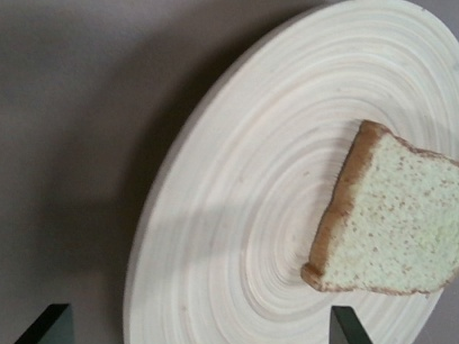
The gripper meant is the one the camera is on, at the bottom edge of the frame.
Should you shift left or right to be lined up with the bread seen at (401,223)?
Right
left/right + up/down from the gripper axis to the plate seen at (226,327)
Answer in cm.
0.9 centimeters to the right, 4.3 centimeters down
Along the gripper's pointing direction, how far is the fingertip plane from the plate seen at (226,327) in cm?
Approximately 9.5 centimeters
